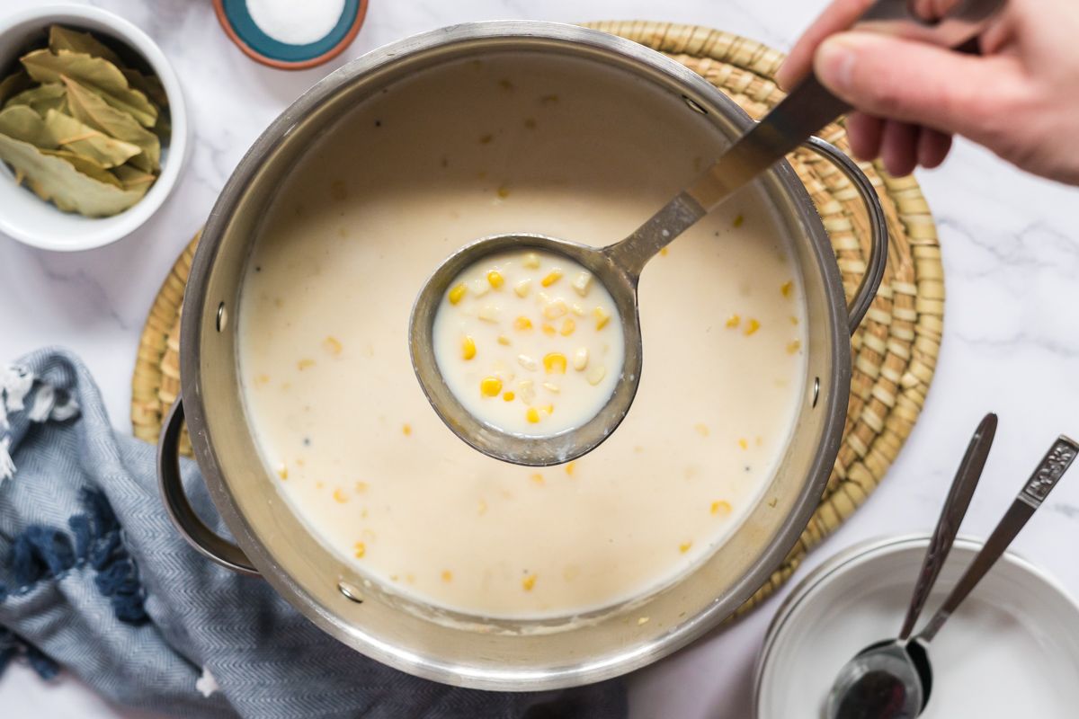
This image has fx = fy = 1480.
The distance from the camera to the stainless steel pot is 0.625 m.
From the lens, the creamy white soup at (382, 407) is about 0.629 m away.
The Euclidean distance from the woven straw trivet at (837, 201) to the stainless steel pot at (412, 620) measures 0.255 m.
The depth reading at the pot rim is 0.596 m.
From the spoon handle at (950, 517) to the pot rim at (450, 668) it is 0.214 m.
